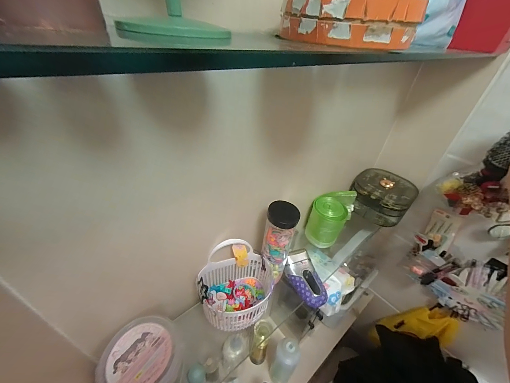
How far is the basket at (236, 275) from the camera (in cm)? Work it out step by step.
Endpoints: (234, 238), (234, 331)
Actual span ≈ 15.6 cm
Apparent span = 331 - 238 = 93 px
Focal length ≈ 220 px
Distance from the camera = focal length · actual span / apparent span = 220 · 15.6 / 93 = 36.9 cm
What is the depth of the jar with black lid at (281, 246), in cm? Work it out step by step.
Endpoints: (296, 206), (274, 282)
Actual span ≈ 14.1 cm
Apparent span = √((296 - 274)² + (282 - 206)²) = 79 px
Distance from the camera = focal length · actual span / apparent span = 220 · 14.1 / 79 = 39.3 cm
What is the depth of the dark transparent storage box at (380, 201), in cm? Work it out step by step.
Endpoints: (353, 180), (407, 210)
Actual span ≈ 17.9 cm
Apparent span = √((407 - 353)² + (210 - 180)²) = 62 px
Distance from the camera = focal length · actual span / apparent span = 220 · 17.9 / 62 = 63.5 cm
